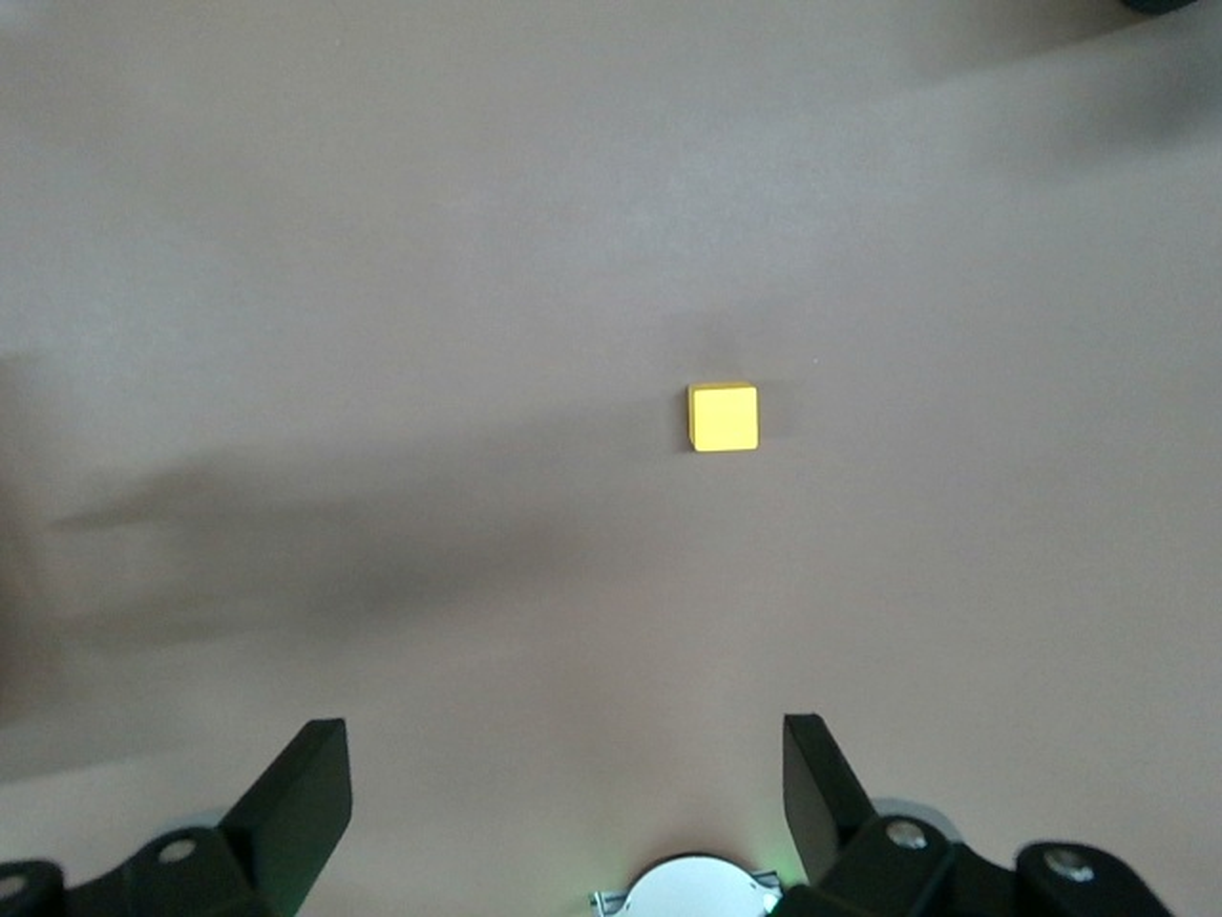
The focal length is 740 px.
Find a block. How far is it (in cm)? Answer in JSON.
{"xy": [722, 417], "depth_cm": 58.7}
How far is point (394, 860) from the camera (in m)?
0.733
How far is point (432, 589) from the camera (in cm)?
66.9
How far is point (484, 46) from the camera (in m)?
0.570
